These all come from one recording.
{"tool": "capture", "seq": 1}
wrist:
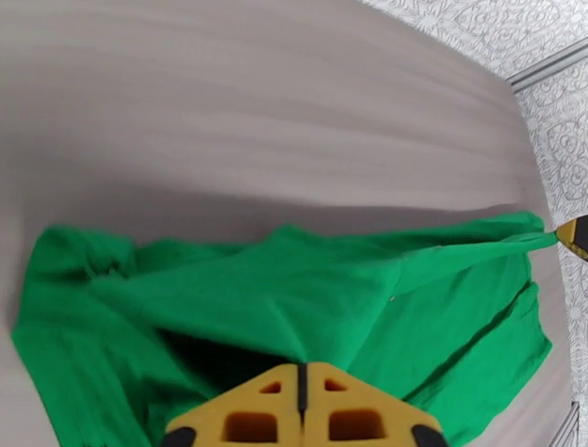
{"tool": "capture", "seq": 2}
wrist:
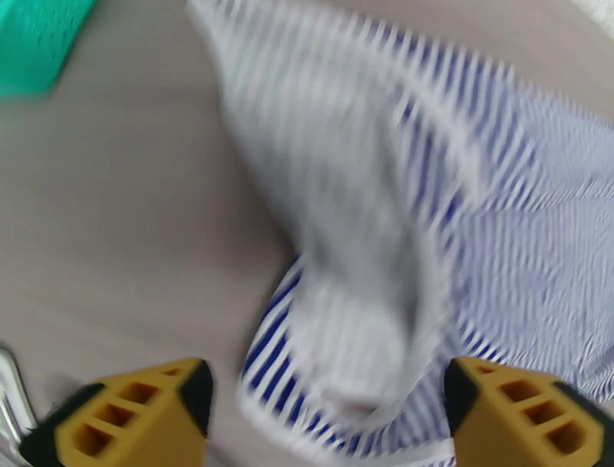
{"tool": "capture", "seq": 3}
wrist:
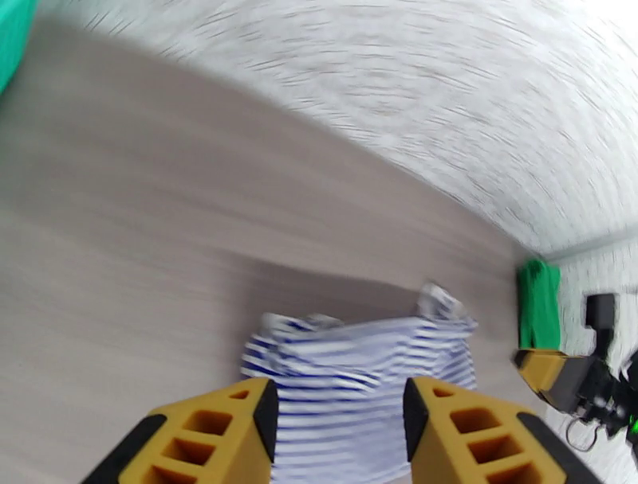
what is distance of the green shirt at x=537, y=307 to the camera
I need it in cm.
52.0

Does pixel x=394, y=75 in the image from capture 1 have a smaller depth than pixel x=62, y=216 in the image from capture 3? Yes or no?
No

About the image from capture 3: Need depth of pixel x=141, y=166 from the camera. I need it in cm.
20.9

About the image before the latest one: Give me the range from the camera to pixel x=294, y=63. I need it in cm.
17.7

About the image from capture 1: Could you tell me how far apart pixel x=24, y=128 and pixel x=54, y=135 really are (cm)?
2.0

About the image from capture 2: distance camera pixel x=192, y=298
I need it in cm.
16.2

